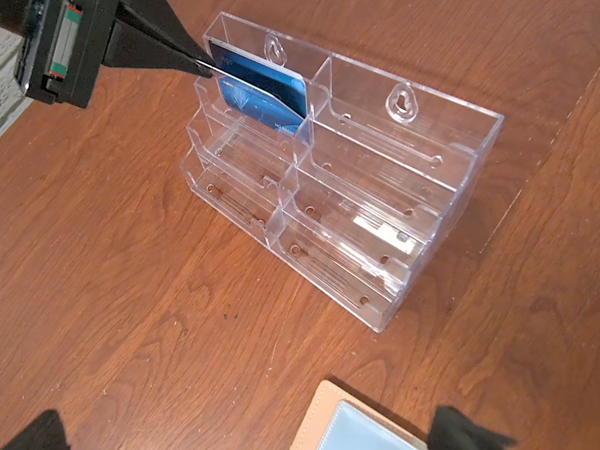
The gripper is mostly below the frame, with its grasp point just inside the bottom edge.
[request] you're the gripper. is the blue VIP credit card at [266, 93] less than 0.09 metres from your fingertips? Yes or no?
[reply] No.
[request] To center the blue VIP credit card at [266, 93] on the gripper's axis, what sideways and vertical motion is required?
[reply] Right by 0.009 metres / up by 0.048 metres.
